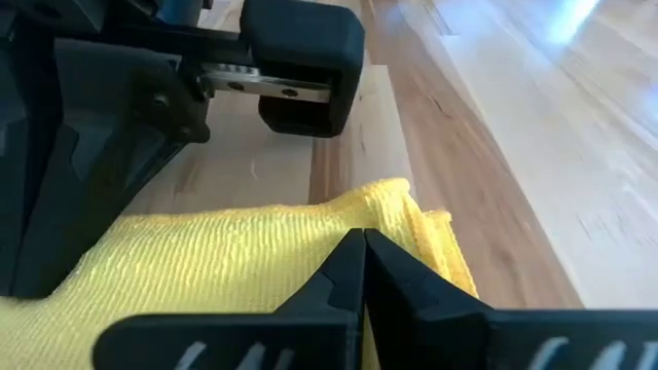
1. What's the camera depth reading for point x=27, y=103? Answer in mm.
roughly 90 millimeters
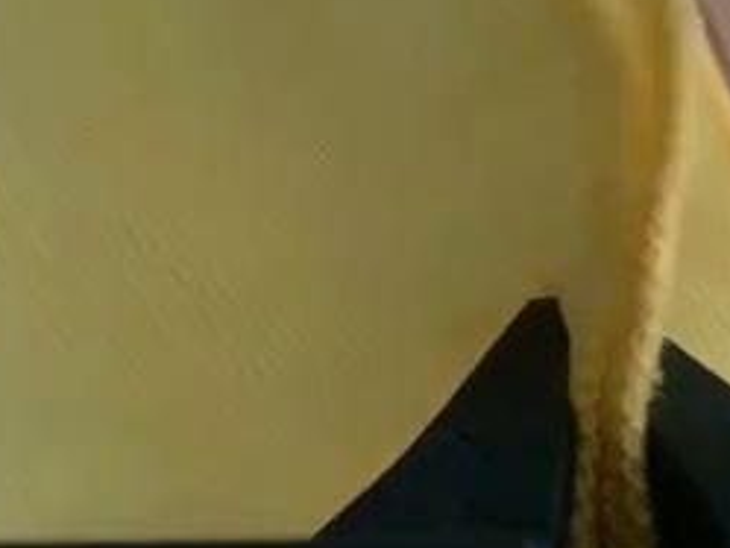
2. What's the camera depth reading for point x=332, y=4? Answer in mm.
roughly 170 millimeters
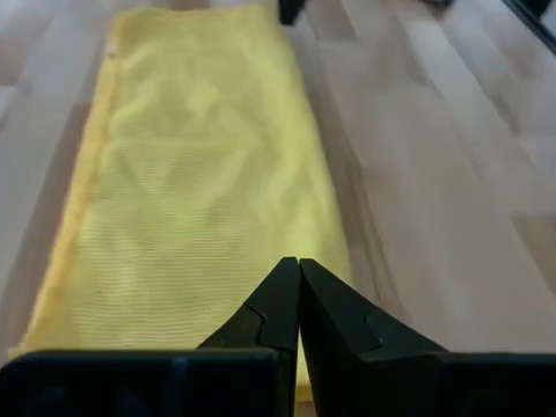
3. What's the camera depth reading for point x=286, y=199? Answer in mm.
roughly 216 millimeters
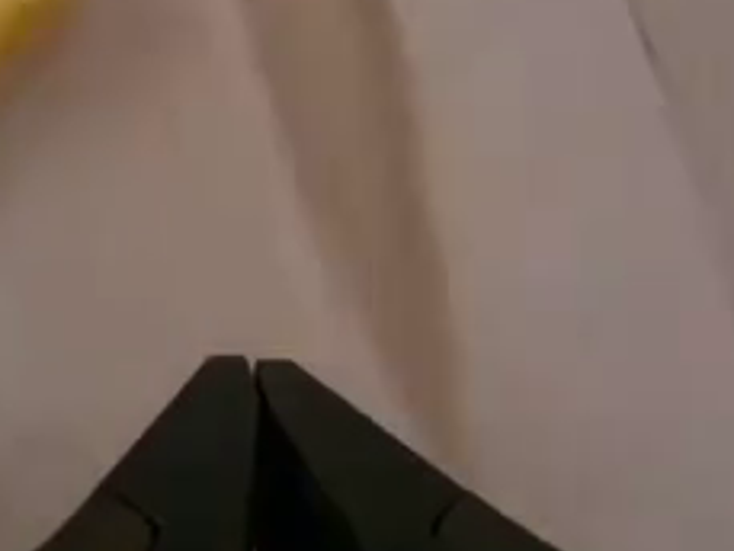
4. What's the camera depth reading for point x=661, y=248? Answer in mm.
roughly 198 millimeters
